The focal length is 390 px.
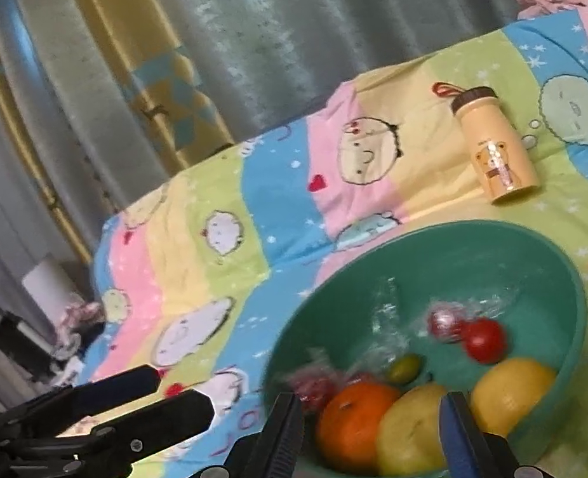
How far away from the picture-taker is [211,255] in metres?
0.679

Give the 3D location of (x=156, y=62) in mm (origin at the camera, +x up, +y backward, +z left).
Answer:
(511, -1001, 411)

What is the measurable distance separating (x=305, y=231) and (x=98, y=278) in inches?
19.99

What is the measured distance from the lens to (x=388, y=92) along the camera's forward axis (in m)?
0.517

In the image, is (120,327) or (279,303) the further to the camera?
(120,327)

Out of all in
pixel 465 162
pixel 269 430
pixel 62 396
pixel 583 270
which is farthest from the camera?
pixel 465 162

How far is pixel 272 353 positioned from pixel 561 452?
0.653 ft

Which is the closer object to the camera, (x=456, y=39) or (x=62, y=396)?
(x=62, y=396)

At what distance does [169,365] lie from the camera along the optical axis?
53.0 centimetres

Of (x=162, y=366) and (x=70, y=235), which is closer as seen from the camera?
(x=162, y=366)

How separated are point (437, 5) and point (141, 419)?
1022 mm

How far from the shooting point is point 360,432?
201mm

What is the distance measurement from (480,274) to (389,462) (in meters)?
0.169

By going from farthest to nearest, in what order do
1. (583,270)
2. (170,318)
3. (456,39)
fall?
1. (456,39)
2. (170,318)
3. (583,270)

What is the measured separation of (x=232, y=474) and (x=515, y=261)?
0.238 metres

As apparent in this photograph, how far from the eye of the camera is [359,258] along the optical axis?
1.017ft

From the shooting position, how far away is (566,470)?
5.61 inches

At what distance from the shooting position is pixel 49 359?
1.326m

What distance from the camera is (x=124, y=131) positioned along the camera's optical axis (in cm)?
113.1

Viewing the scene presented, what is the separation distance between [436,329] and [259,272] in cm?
40.9

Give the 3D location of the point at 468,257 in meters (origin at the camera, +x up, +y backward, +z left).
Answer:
(-0.012, -0.272, -0.130)

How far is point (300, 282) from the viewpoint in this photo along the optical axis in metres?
0.533

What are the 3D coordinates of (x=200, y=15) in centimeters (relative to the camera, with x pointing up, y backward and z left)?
(59.8, -90.8, 27.3)
